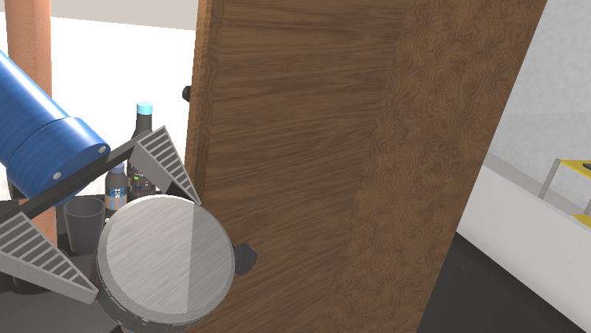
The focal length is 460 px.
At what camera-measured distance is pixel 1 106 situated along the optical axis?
272 millimetres

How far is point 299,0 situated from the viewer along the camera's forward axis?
1.110ft

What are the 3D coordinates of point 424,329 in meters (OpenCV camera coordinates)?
(0.224, 0.282, 0.801)

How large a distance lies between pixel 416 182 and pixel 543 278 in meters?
0.575

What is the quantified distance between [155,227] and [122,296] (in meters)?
0.047

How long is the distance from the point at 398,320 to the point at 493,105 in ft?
1.066

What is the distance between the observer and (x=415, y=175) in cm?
54.9

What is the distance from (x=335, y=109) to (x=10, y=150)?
0.263 m

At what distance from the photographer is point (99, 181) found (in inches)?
50.06

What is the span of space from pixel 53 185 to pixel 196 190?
10.7 cm

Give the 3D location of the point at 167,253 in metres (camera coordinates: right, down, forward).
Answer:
(-0.077, 0.052, 0.276)

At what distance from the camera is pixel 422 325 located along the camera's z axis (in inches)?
31.83

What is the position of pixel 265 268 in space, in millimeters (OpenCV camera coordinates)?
(-30, 101, 454)

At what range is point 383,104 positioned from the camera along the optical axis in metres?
0.493

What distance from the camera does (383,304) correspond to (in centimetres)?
63.6

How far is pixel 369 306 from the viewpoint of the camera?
24.81 inches

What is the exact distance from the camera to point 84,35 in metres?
1.094
